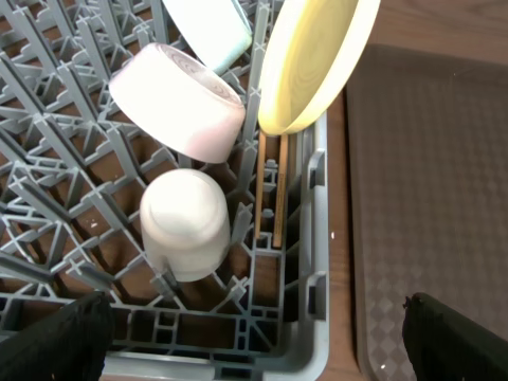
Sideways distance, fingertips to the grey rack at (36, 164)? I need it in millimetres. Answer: 206 millimeters left
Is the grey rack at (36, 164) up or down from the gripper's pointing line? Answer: down
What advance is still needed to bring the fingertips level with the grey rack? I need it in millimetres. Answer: 229 millimeters
